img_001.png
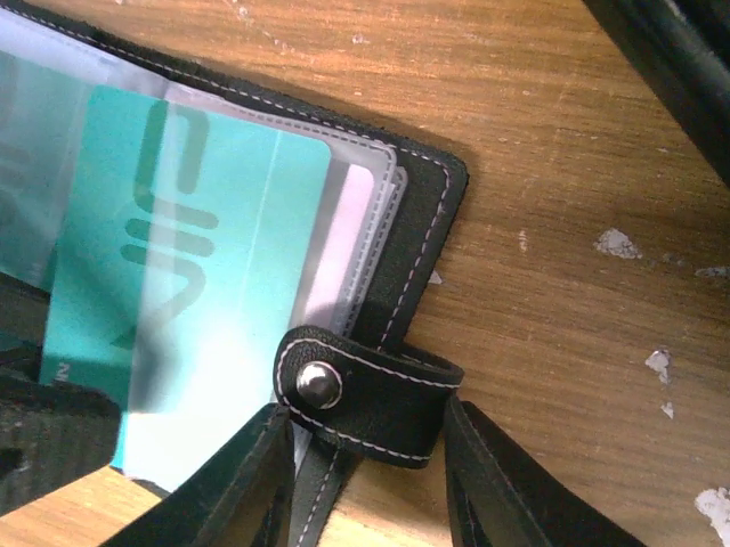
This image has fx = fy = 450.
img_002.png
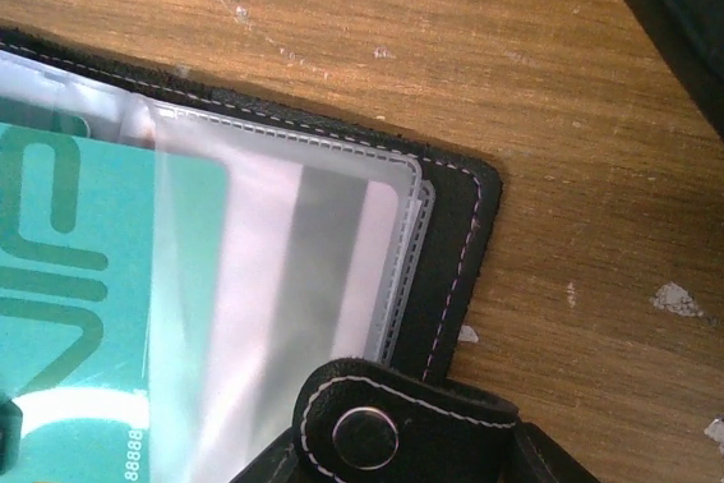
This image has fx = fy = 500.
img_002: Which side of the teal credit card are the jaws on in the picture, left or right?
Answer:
Right
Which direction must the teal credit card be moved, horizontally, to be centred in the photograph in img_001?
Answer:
Right
